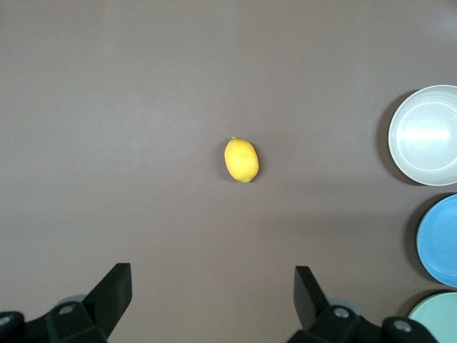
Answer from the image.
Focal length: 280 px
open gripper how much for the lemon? Around 6.1 cm across.
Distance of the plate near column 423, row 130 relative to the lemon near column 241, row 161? Straight line: 37.5 cm.
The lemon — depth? Looks like 52.0 cm.
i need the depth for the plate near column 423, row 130 Depth: 55.4 cm.
